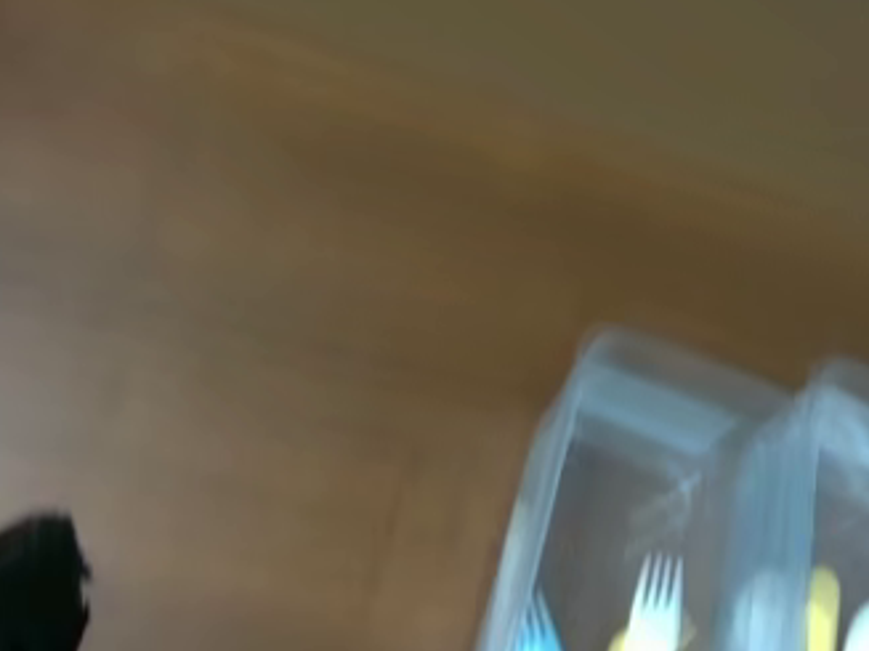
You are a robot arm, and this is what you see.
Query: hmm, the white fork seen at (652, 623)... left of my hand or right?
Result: Right, judging by the image.
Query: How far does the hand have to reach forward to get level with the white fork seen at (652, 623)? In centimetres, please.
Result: Approximately 27.4 cm.
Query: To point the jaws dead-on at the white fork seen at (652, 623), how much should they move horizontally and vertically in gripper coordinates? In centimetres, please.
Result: You'd move 8.7 cm to the right and 33.2 cm down.
